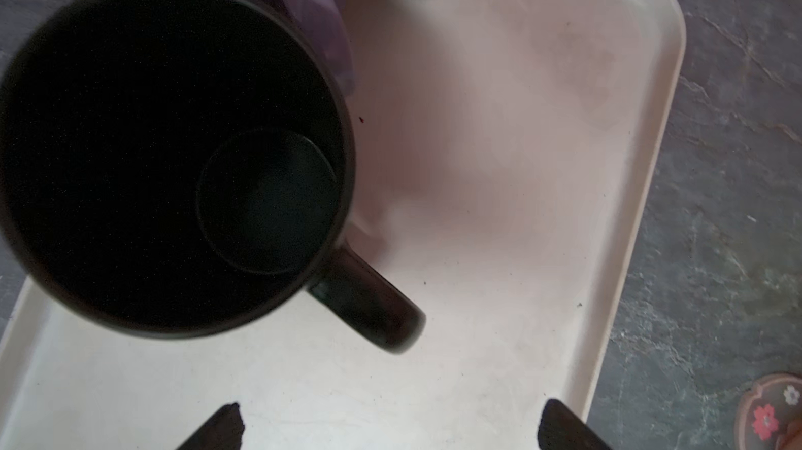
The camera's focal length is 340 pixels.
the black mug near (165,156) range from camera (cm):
13.7
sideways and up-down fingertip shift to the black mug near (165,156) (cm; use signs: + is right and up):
(-8.8, +4.9)
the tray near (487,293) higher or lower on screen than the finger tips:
higher
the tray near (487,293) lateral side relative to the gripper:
right
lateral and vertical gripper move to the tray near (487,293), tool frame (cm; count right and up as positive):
(+5.4, -2.6)
